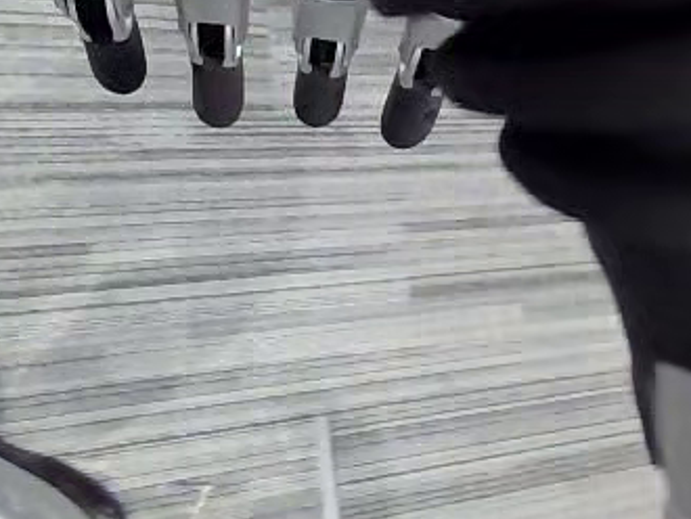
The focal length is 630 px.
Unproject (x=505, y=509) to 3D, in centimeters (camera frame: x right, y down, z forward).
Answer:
(16.0, 24.9, 65.3)

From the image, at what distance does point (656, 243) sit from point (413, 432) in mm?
588

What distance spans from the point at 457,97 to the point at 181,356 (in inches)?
20.98

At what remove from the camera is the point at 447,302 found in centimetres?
64.5

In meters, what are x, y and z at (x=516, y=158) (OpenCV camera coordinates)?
(0.022, -0.013, 0.080)

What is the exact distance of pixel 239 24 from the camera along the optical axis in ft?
0.535

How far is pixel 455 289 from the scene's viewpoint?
2.124 ft

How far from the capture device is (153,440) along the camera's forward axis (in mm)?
564

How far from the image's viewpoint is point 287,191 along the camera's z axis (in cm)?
60.4

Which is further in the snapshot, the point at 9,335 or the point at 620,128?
the point at 9,335

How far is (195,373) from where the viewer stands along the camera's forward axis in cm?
57.5

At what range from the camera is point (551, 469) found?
2.196 feet

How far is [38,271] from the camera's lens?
0.545m

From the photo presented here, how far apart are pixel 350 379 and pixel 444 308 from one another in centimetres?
11.9

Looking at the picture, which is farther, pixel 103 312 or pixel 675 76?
pixel 103 312

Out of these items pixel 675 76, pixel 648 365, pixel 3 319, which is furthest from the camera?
pixel 3 319

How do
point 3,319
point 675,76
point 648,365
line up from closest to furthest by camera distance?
point 675,76 → point 648,365 → point 3,319

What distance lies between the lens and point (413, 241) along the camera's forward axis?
637 millimetres

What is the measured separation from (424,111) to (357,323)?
45.0 centimetres

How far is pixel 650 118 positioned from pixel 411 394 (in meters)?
0.589

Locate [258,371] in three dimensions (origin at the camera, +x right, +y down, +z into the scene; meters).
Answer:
(-0.080, 0.103, 0.590)

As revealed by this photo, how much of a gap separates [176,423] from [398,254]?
0.260 meters

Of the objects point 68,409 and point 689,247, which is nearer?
point 689,247
